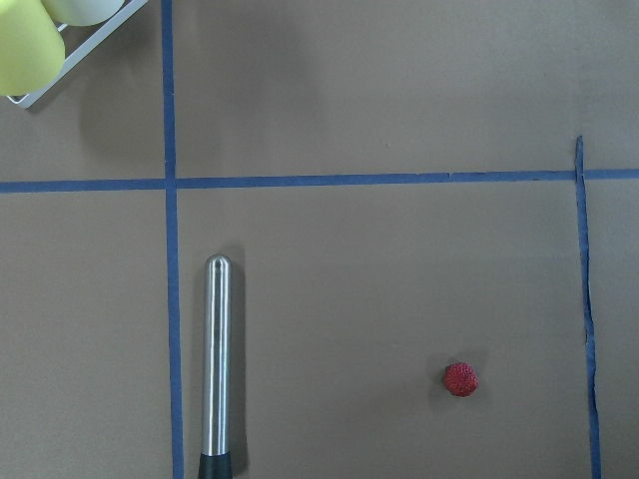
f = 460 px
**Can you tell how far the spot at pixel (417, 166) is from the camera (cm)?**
~45.0 centimeters

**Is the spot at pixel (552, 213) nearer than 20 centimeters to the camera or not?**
no

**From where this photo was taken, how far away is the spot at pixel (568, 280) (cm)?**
~45.9 centimeters

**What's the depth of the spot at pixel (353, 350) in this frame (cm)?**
~43.7 centimeters

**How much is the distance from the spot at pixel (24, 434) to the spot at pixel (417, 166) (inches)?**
~17.1 inches

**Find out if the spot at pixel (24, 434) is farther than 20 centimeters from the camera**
yes

